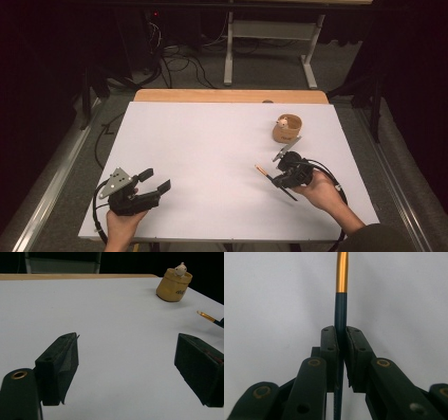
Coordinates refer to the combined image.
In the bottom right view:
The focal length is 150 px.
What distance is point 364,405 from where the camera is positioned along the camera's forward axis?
0.451 feet

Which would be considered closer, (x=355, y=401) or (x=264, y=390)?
(x=264, y=390)

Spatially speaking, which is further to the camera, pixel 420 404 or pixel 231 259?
pixel 231 259

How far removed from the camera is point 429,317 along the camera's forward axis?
5.53 inches

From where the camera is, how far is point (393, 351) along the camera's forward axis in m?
0.14

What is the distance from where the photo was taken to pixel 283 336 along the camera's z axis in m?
0.14

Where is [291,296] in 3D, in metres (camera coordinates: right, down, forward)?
(-0.043, -0.038, 0.144)

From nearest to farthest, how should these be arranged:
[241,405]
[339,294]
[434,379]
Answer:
[241,405]
[339,294]
[434,379]

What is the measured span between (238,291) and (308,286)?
0.233 feet

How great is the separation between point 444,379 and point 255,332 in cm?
17.8

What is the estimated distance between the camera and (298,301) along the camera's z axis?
0.14 meters

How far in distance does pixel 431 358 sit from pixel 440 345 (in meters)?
0.01

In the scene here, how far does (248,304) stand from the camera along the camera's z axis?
0.473ft

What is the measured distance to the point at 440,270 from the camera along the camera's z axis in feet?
0.47

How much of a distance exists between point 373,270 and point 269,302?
0.342 feet

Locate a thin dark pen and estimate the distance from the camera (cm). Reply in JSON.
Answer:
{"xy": [340, 315], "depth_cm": 8.6}

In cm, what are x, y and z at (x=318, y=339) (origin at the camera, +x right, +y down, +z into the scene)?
(-1.6, 0.3, 14.1)

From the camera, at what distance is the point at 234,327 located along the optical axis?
0.14 meters
